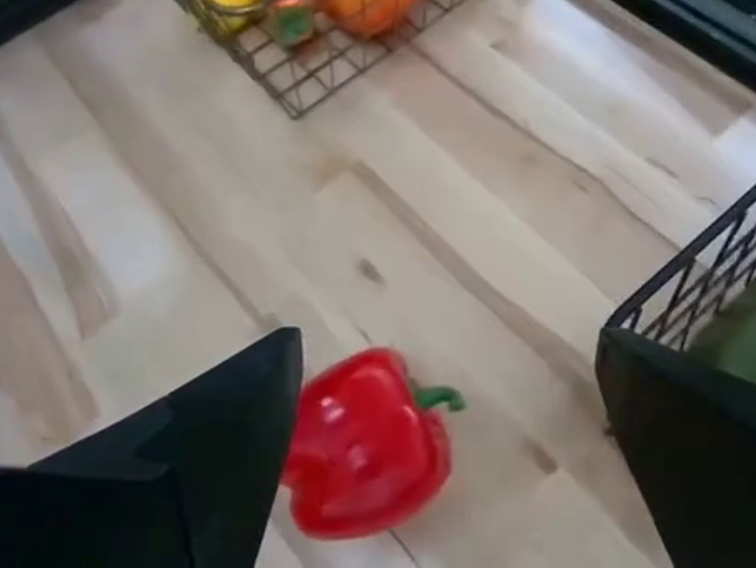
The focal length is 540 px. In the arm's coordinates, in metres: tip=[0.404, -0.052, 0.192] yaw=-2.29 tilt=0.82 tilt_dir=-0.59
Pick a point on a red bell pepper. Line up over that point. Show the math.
Red bell pepper: at (368, 465)
Going straight down, the gripper lands at: (480, 460)
Error right in the picture ≈ -0.045 m
Error up in the picture ≈ -0.008 m
Picture right, in the arm's axes = (cos(yaw), sin(yaw)) = (cos(-2.29), sin(-2.29)) = (-0.659, -0.752)
Picture up, in the arm's axes = (-sin(yaw), cos(yaw)) = (0.752, -0.659)
Move = error right × picture right + error up × picture up = -0.045 × (-0.659, -0.752) + (-0.008) × (0.752, -0.659) = (0.024, 0.039) m
Target = tip + move = (0.404, -0.052) + (0.024, 0.039) = (0.428, -0.013) m
Distance to move = √(0.024² + 0.039²) = 0.046 m
Already lined up (within 0.02 m)? 0.046 ≥ 0.02, so no
